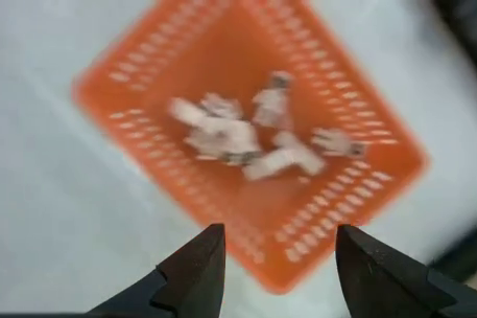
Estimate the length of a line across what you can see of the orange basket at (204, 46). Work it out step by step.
Actual span ≈ 11.2 cm
Edges: (173, 197), (335, 43)
Apparent span = sqrt((335 - 173)^2 + (197 - 43)^2) = 224 px
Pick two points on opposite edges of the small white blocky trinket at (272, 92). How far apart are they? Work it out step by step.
Actual span ≈ 3.2 cm
Edges: (272, 74), (272, 126)
Apparent span = 126 - 74 = 52 px
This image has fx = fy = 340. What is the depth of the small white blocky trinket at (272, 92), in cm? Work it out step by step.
Depth = focal length * actual span / apparent span = 340 * 3.2 / 52 = 20.9 cm
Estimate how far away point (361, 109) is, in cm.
19.0
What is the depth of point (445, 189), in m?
0.248
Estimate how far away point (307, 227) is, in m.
0.215
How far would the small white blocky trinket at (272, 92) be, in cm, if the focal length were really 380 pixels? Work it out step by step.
Depth = focal length * actual span / apparent span = 380 * 3.2 / 52 = 23.4 cm
